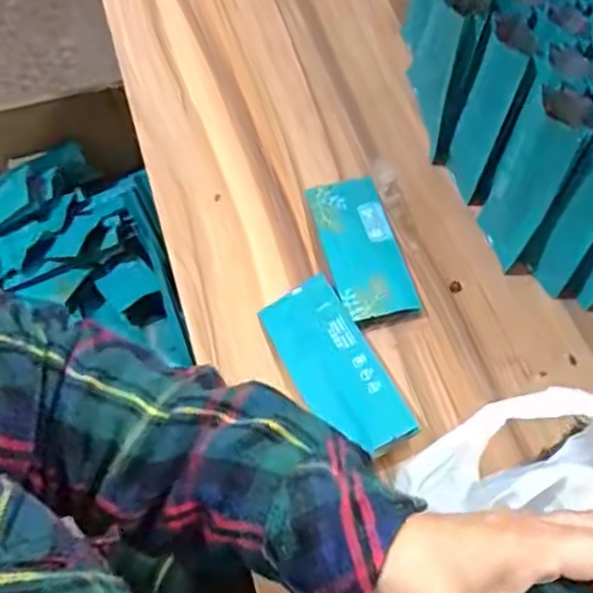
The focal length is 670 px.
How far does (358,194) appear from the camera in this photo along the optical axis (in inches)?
20.73

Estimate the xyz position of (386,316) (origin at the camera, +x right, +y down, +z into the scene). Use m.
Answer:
(0.064, 0.014, 0.461)

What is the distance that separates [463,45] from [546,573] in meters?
0.352

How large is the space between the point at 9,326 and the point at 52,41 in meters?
1.609

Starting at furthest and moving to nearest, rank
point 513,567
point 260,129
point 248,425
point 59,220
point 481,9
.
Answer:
point 59,220 > point 260,129 > point 481,9 > point 248,425 > point 513,567

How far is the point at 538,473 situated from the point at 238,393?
159 millimetres

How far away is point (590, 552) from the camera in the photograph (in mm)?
243

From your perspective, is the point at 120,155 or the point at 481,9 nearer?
the point at 481,9

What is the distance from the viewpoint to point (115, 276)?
732 mm

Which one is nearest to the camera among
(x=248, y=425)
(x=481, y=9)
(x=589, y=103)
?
(x=248, y=425)

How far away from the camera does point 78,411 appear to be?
1.054ft

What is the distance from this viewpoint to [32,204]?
0.768 metres

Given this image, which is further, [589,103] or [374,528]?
[589,103]

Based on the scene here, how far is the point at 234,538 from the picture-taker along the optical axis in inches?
11.05

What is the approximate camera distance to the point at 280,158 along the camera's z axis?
579mm

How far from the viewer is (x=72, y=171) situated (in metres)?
0.798

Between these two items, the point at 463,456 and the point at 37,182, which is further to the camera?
the point at 37,182

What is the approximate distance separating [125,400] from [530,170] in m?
0.299

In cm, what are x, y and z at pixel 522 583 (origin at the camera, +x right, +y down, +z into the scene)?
(8.6, 10.9, 24.4)

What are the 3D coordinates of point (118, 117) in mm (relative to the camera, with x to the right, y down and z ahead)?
(-191, -196, 763)

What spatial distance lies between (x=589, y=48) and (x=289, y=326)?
0.904 ft

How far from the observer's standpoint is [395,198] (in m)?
0.535

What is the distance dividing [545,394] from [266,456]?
0.137 m
